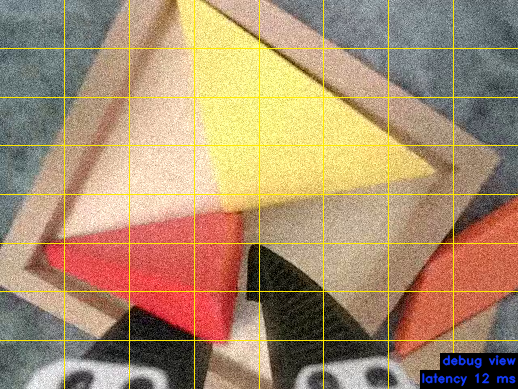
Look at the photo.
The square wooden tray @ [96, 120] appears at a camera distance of 4 inches.
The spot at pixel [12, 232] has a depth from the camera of 5 inches.
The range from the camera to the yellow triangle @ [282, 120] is 4 inches.
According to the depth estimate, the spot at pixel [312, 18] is 5 inches from the camera.
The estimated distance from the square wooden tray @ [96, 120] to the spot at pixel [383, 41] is 4 inches.
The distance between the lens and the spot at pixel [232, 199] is 5 inches.
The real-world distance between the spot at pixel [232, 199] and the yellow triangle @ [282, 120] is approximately 1 inch.
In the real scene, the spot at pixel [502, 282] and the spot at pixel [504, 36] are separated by 3 inches, point to point.
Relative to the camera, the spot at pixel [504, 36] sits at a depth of 5 inches.
